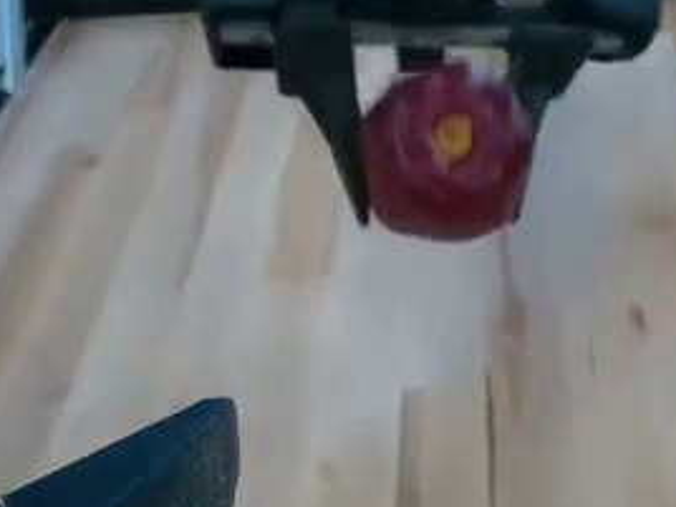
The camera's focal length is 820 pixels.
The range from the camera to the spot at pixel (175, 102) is 64.8cm.
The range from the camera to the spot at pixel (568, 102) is 57.4cm.
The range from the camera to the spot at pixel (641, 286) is 43.9cm.
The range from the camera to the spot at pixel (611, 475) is 36.1cm.
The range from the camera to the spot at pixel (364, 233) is 50.8cm.
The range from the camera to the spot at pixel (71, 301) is 50.8cm.
